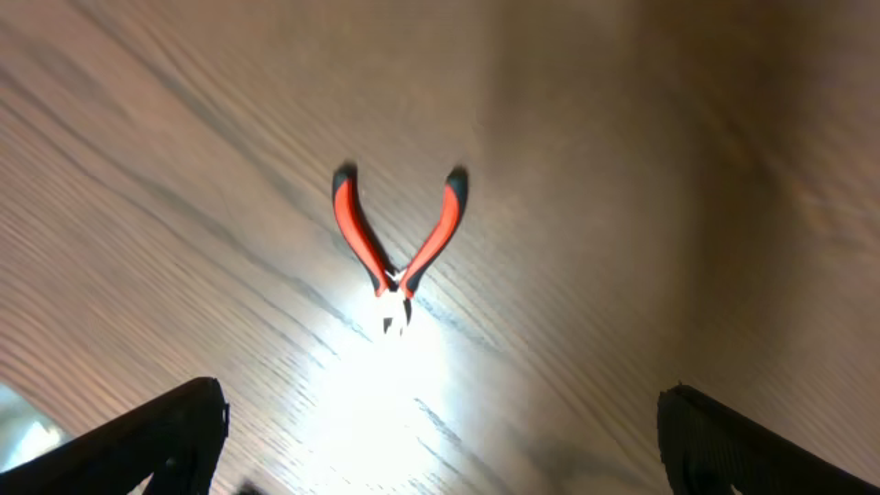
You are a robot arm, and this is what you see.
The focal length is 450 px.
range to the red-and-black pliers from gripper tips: 194 millimeters
